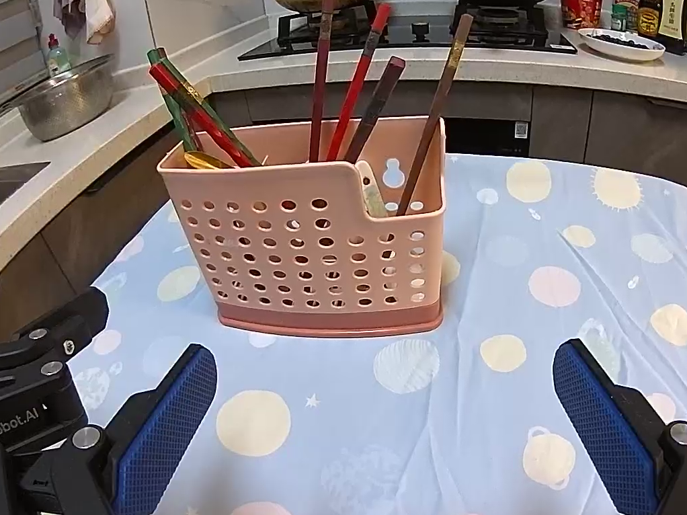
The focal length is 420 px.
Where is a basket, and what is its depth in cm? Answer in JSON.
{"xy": [288, 249], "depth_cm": 26.4}
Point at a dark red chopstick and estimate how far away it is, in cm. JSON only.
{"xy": [385, 9], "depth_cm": 24.8}
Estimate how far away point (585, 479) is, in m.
0.200
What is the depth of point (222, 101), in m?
0.851
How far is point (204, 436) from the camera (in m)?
0.241
